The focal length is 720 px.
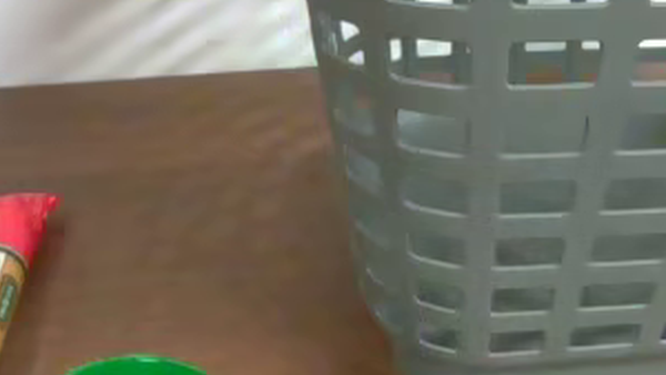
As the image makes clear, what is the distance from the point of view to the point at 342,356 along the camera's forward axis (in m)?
0.332

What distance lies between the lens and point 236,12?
599 millimetres

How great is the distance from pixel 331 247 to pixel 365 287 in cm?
12.1

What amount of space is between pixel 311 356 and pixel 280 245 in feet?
0.299

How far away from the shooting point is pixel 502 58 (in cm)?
18.3

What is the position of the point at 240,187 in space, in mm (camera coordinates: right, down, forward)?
(-56, 1, 465)

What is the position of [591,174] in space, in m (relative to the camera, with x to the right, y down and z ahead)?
(0.076, -0.004, 0.207)

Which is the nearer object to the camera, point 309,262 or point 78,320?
point 78,320

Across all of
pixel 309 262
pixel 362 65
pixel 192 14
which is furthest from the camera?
pixel 192 14

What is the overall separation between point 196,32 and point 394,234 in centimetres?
41.0

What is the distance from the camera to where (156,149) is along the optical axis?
515 mm

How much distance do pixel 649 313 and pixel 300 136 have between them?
0.312 metres

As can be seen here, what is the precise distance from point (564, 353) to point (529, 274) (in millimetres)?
51

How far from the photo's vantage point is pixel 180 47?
24.11 inches

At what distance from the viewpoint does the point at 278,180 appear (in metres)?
0.470

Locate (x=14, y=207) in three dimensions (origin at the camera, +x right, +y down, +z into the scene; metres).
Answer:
(-0.171, 0.012, 0.413)

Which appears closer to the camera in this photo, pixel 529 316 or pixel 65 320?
pixel 529 316

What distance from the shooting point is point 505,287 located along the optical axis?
23.7 cm

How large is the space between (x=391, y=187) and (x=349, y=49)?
1.73 inches

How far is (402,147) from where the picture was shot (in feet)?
0.703

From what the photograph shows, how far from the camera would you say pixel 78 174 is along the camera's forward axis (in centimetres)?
49.4

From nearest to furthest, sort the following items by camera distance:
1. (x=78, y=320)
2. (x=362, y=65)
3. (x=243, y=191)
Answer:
(x=362, y=65) < (x=78, y=320) < (x=243, y=191)

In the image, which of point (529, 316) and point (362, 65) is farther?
point (529, 316)
